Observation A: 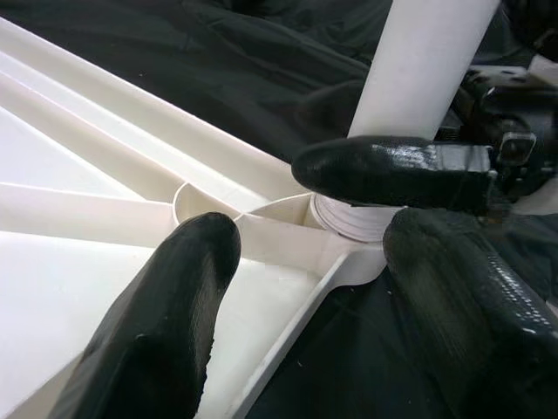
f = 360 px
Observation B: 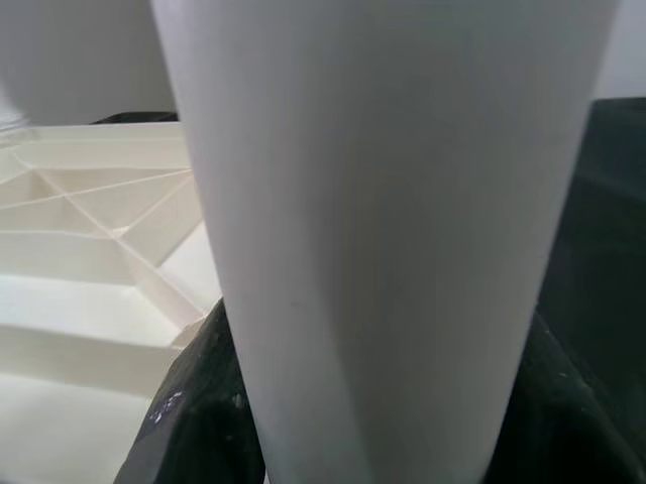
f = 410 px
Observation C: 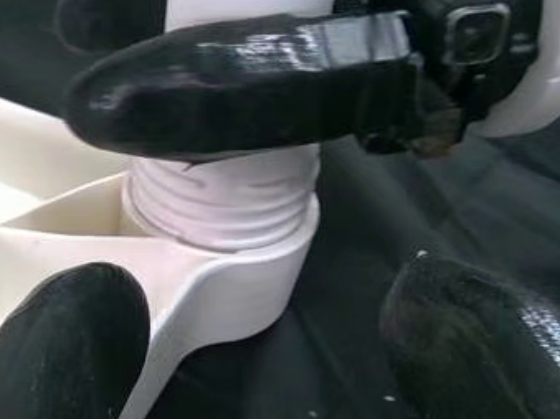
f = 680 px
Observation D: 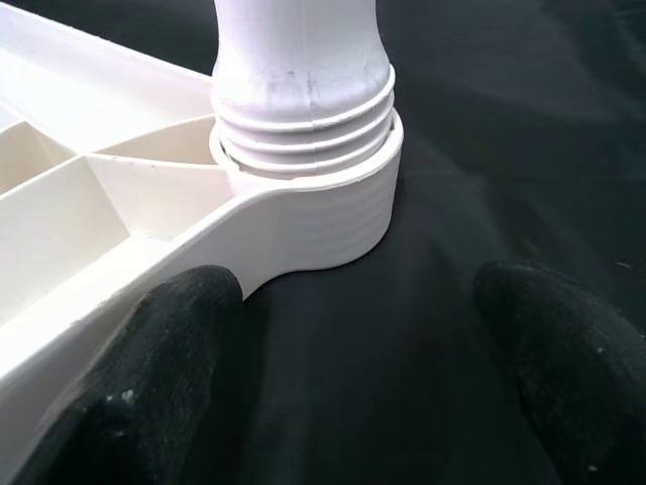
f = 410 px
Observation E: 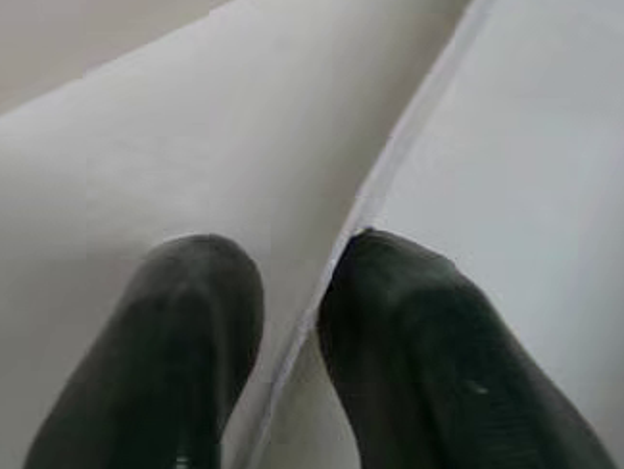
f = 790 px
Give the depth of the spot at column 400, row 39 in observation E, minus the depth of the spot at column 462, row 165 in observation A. 2.7 cm
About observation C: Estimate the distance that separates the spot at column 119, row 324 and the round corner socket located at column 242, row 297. Around 9.4 cm
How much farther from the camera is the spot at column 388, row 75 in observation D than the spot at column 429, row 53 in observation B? 6.2 cm
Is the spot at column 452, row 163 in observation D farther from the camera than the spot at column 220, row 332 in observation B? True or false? True
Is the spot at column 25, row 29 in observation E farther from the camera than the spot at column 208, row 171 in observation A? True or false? False
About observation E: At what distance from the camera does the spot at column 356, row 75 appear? Around 14.2 cm
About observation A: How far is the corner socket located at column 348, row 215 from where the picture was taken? Around 15.2 cm
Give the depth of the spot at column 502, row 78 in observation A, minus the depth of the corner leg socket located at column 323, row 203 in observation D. 3.0 cm
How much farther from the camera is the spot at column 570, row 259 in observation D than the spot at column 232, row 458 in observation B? 6.8 cm
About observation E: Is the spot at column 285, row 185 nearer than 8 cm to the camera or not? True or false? False
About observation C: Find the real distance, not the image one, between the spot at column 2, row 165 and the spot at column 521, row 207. Around 21.5 cm
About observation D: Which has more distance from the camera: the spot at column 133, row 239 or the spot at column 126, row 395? The spot at column 133, row 239
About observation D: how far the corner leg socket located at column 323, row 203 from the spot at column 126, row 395 Around 6.6 cm
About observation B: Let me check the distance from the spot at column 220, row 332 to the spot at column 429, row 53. Around 5.1 cm
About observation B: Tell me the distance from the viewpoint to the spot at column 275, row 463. Around 6.3 cm
